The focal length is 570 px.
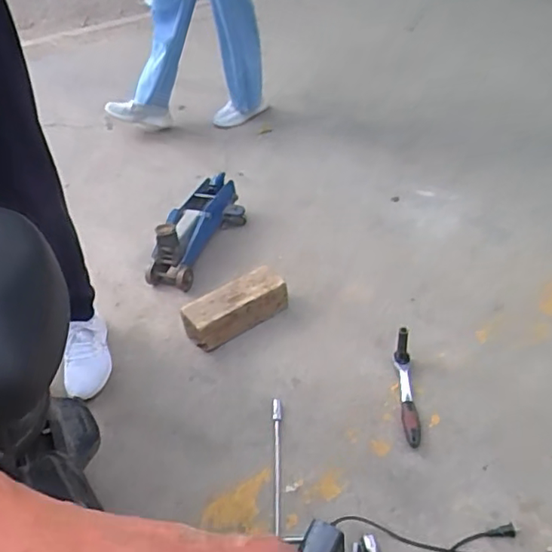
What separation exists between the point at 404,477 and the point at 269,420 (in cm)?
28.7

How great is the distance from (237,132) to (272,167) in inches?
14.70

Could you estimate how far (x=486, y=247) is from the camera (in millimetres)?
1503

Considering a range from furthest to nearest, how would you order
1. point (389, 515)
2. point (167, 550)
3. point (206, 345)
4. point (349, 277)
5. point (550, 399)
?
point (349, 277) > point (206, 345) > point (550, 399) > point (389, 515) > point (167, 550)

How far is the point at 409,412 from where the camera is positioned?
116.0 centimetres

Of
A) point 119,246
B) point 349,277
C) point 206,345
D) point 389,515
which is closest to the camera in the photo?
point 389,515

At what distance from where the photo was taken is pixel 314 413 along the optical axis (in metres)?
1.190

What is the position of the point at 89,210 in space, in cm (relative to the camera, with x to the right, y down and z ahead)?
(-58.6, -20.5, 180.5)

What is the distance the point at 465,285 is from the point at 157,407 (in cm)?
78.9

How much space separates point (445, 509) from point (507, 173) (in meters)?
1.076

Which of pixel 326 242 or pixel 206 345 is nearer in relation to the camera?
pixel 206 345

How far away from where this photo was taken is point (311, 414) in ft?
3.904

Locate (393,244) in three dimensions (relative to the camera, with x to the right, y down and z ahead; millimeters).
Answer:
(319, -85, 1565)

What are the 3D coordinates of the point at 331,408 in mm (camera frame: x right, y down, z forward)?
(115, 275, 1192)

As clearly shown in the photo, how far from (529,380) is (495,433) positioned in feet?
0.531

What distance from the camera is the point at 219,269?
154.2 cm

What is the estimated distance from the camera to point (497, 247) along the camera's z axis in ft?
4.914

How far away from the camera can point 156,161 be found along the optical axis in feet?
6.851

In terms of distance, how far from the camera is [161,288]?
1.512 meters

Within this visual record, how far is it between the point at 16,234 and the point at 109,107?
1624 millimetres

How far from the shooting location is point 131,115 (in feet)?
6.834

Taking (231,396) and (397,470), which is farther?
(231,396)
